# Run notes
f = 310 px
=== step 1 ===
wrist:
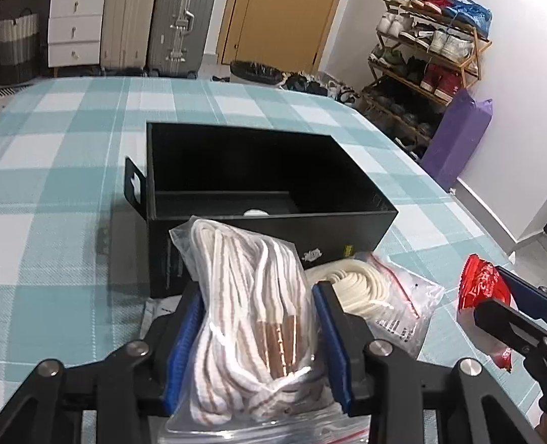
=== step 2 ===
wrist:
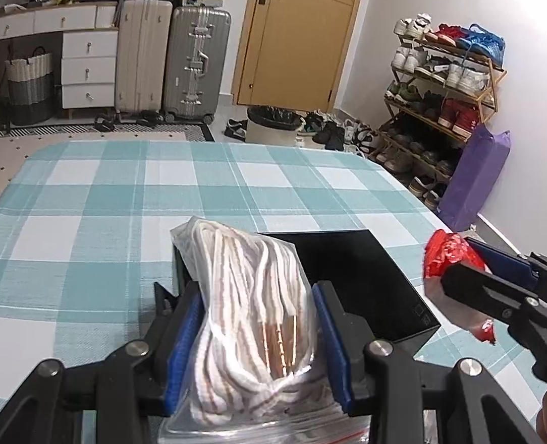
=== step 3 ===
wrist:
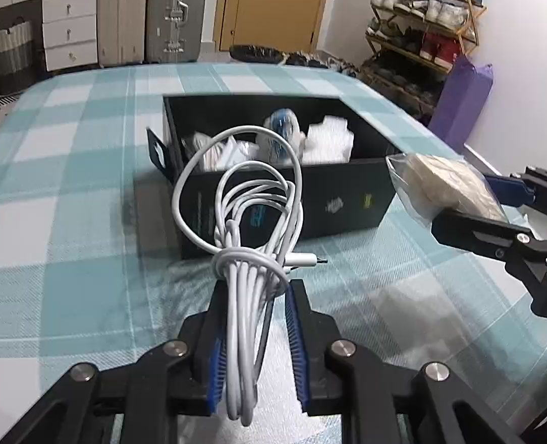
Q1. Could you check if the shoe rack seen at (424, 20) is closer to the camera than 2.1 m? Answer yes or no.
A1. yes

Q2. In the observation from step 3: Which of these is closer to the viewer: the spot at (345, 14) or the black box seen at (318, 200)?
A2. Pretty sure it's the black box seen at (318, 200).

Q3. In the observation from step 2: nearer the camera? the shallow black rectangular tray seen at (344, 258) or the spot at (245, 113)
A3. The shallow black rectangular tray seen at (344, 258) is closer to the camera.

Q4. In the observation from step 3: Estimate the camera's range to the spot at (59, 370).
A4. The depth is 0.13 m.

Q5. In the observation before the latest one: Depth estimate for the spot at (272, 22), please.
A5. Close to 2.01 m.

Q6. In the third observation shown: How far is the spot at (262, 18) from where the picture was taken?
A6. Roughly 2.11 m from the viewpoint.

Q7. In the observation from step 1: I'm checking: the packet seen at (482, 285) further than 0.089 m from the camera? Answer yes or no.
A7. yes

